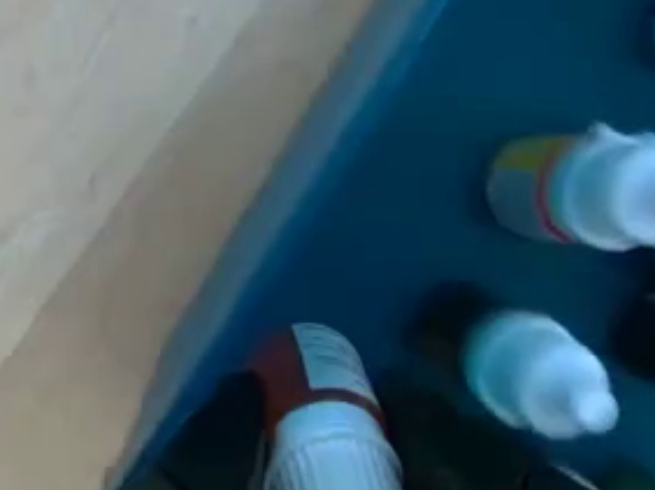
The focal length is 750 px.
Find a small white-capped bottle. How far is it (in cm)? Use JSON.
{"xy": [602, 191], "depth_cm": 10.5}
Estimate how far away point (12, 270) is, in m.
0.138
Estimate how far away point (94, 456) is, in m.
0.147
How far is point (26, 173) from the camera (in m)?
0.136
